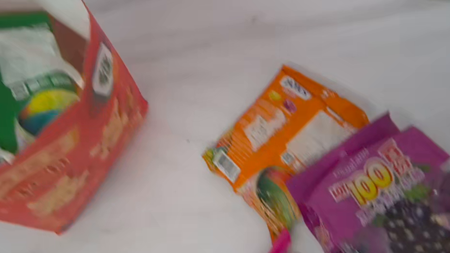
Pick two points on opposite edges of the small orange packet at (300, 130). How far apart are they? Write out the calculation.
True span ≈ 16.0 cm
Edges: (242, 195), (336, 92)
Apparent span = √((336 - 242)² + (195 - 92)²) = 139 px
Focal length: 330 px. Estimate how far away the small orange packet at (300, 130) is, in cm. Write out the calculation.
Distance from the camera = focal length · true span / apparent span = 330 · 16.0 / 139 = 38.0 cm
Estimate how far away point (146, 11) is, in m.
0.570
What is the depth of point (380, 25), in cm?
43.3
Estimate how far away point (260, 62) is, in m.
0.461
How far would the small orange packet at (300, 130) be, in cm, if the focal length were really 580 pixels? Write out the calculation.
Distance from the camera = focal length · true span / apparent span = 580 · 16.0 / 139 = 66.8 cm
